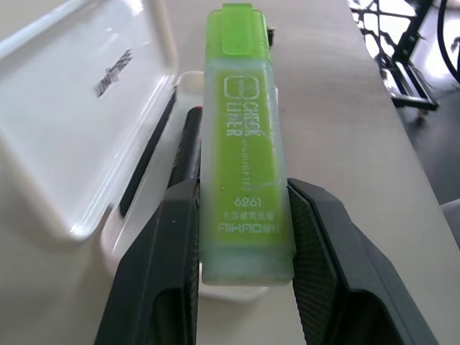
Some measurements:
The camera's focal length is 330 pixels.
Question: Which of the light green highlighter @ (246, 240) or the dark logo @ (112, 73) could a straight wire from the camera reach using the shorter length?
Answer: The light green highlighter.

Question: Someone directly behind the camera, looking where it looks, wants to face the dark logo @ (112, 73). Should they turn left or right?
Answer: Left.

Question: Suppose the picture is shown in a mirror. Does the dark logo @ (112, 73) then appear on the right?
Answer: Yes.

